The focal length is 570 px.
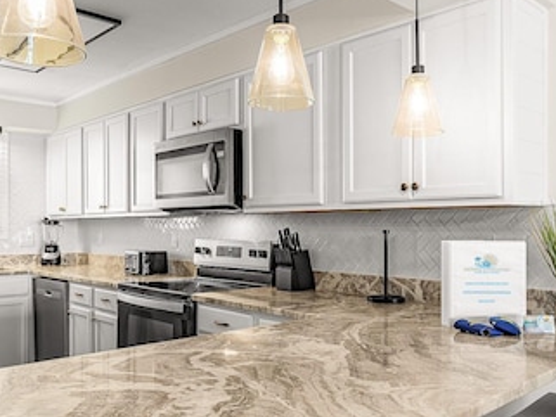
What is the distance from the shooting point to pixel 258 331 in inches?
69.6

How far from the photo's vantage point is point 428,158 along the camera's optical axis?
2320mm

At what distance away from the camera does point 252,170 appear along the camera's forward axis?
3.15 m

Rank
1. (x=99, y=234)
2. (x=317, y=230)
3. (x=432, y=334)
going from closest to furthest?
(x=432, y=334) → (x=317, y=230) → (x=99, y=234)

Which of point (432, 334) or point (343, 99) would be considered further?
point (343, 99)

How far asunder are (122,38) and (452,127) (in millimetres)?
2286

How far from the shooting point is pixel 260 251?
11.3ft

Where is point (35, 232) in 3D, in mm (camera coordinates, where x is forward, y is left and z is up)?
(5486, 2319, -240)

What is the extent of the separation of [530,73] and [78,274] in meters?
3.58

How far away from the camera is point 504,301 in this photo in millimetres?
1829

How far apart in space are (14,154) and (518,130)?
4648 mm

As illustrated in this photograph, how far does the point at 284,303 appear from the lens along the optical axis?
263 centimetres

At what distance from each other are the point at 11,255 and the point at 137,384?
15.4 ft

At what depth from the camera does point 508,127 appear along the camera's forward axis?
2.10 m

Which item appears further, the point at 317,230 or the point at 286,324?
the point at 317,230

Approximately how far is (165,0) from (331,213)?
1.42 m

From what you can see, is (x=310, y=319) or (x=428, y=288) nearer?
(x=310, y=319)

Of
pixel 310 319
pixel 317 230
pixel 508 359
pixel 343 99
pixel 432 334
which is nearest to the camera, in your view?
pixel 508 359

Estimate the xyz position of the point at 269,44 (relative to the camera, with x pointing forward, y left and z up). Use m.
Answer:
(1.53, 0.02, 0.42)

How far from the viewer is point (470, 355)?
1.49 meters

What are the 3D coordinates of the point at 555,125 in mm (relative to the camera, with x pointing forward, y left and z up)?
(2292, -1089, 322)

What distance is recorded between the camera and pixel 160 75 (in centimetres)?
402

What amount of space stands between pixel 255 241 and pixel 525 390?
2482 millimetres
